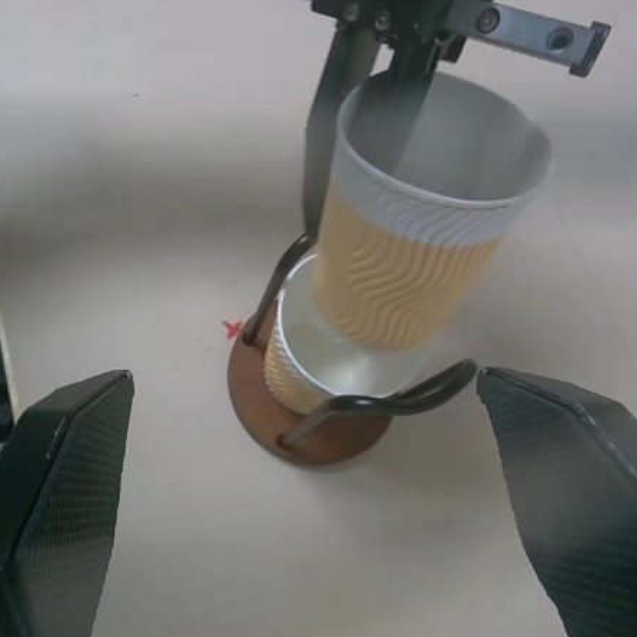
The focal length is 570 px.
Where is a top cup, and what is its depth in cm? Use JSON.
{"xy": [409, 237], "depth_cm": 17.9}
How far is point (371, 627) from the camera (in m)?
0.313
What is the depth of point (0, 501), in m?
0.062
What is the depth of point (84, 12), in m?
0.408
